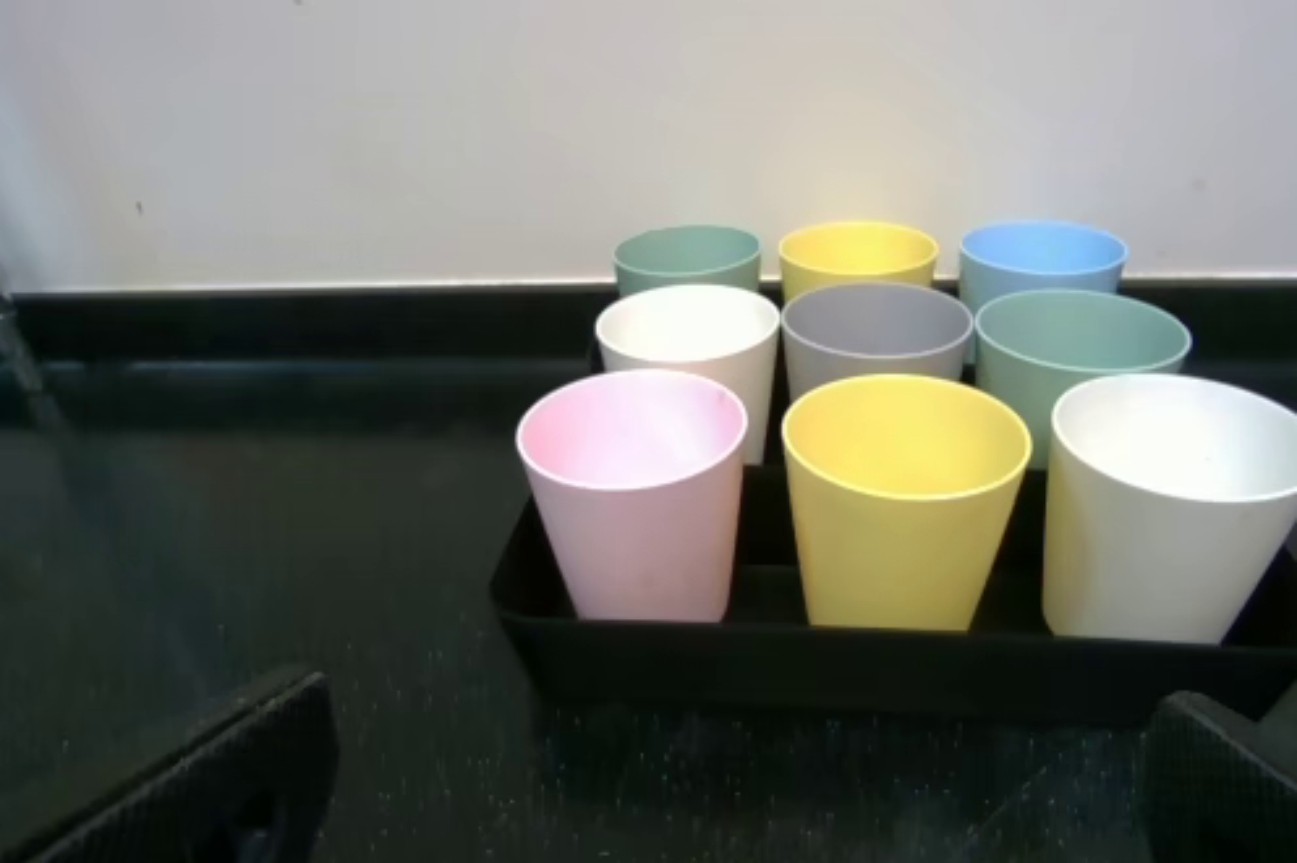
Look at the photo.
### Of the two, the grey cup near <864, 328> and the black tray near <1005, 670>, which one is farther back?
The grey cup is the farther one.

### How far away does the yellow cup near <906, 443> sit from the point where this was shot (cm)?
I'd estimate 29.3 cm.

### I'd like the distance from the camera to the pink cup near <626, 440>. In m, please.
It's 0.301 m away.

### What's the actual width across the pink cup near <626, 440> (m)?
Looks like 0.064 m.

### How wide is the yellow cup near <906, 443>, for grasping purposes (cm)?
Best guess: 6.2 cm.

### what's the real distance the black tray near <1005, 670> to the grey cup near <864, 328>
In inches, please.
Best guess: 6.4 in.

